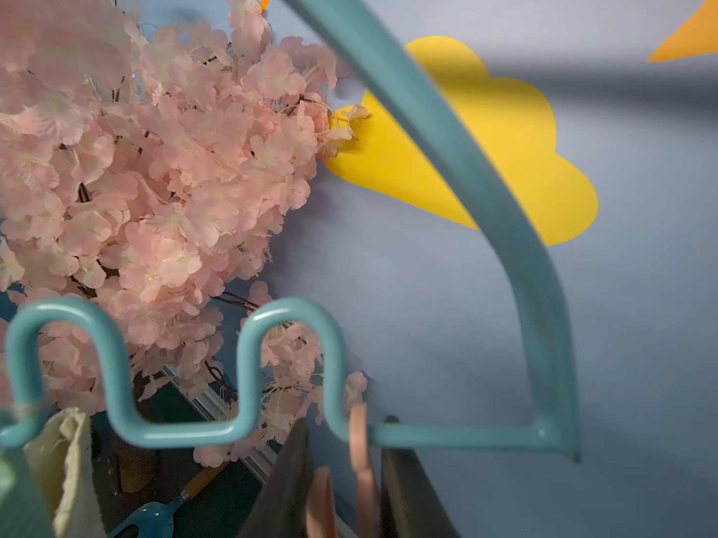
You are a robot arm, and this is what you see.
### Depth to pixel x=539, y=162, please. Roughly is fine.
~25 cm

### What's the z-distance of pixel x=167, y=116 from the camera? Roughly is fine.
~25 cm

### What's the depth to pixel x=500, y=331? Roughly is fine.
~30 cm

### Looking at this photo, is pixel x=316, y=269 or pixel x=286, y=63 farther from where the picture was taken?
Pixel x=316, y=269

